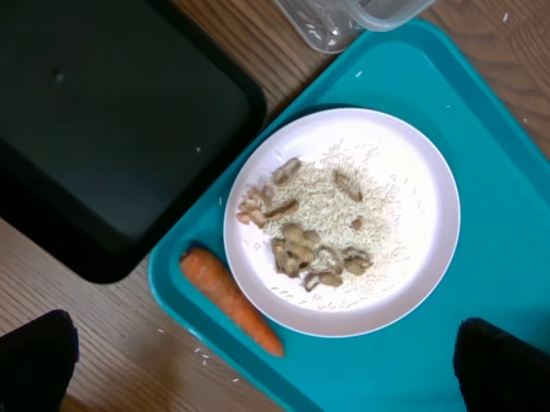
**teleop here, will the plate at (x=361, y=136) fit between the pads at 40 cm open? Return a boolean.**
True

